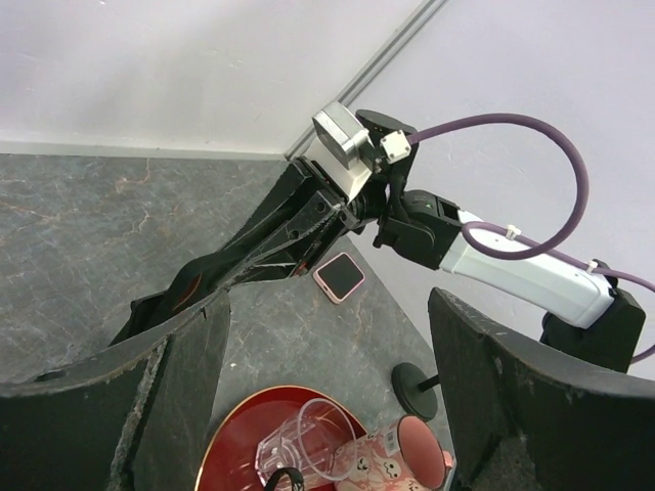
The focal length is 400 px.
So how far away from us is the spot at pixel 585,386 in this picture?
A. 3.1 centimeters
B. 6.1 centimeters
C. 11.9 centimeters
B

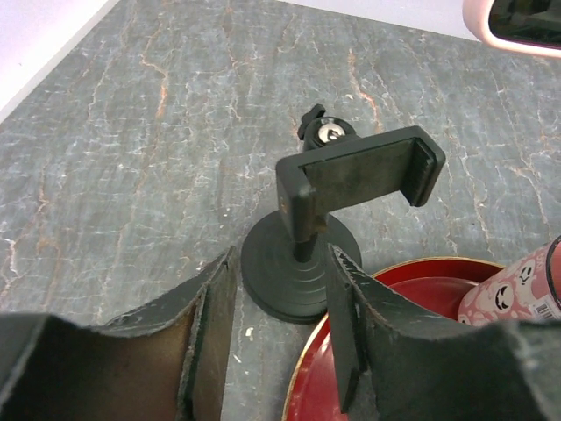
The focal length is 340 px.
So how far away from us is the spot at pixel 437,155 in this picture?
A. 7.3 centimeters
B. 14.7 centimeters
B

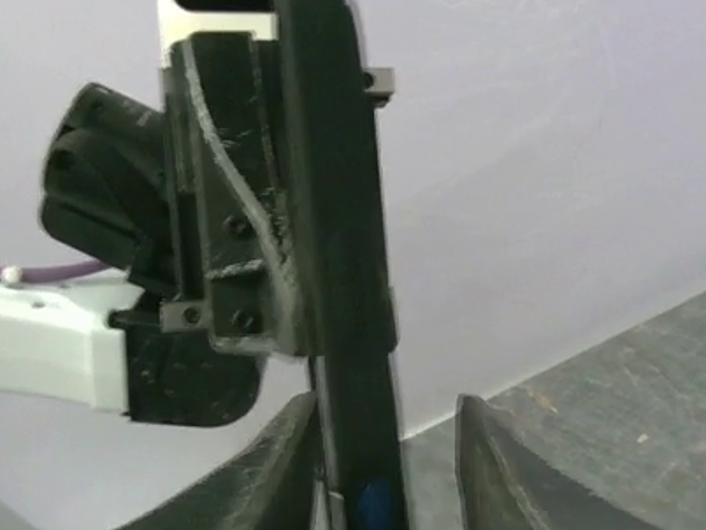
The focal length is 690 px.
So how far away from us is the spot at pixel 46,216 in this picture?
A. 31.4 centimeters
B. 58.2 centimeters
A

